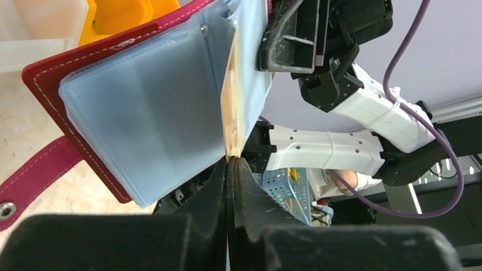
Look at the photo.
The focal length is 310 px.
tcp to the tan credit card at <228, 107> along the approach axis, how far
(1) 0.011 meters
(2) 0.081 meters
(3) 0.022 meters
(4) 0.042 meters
3
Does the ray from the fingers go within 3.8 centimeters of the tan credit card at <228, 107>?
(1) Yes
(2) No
1
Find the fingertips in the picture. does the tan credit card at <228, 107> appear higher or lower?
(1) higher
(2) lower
1
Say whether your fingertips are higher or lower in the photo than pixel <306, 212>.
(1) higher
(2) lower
1
